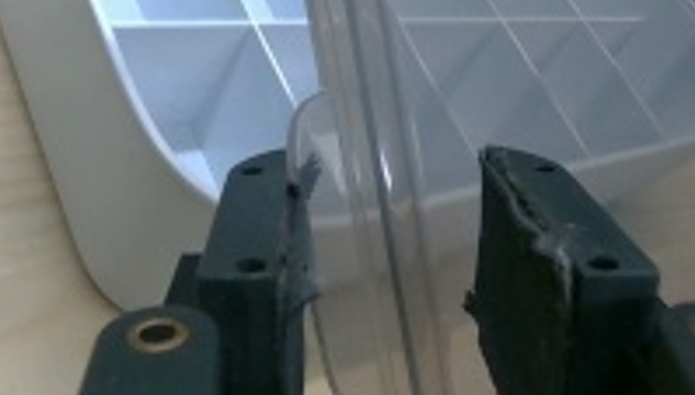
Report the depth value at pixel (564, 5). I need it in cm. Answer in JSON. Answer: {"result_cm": 18}
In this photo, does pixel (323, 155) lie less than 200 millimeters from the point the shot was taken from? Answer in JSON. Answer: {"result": true}
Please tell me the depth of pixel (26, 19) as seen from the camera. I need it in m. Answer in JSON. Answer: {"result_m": 0.22}
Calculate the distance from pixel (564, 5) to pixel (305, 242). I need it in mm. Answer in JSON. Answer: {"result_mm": 117}
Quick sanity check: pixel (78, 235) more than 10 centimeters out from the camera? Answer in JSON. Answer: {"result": true}
